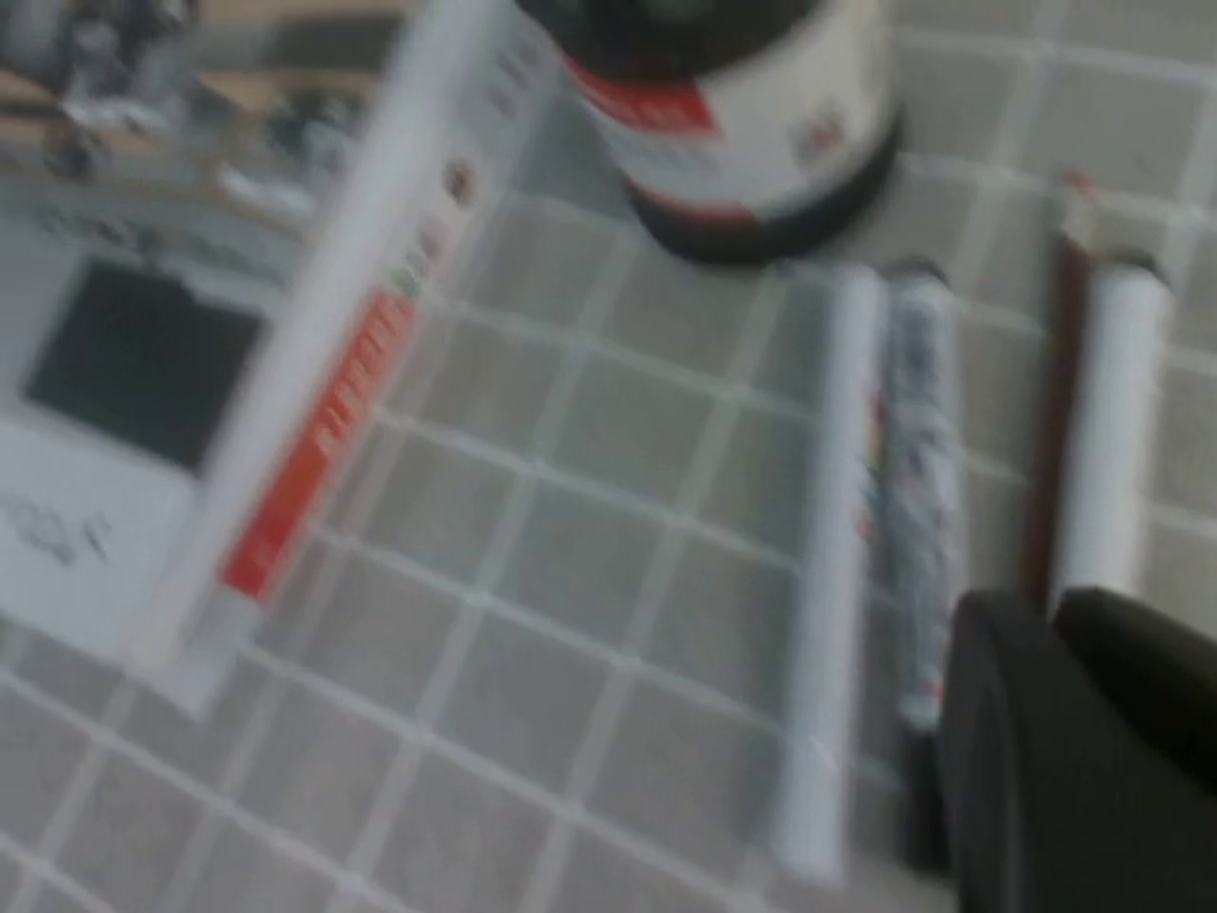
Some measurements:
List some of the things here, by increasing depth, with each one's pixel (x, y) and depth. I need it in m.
- white marker: [812, 801], 0.260 m
- white marker: [1109, 455], 0.265 m
- black bottle: [738, 132], 0.287 m
- brown pencil: [1073, 259], 0.294 m
- white box: [126, 554], 0.318 m

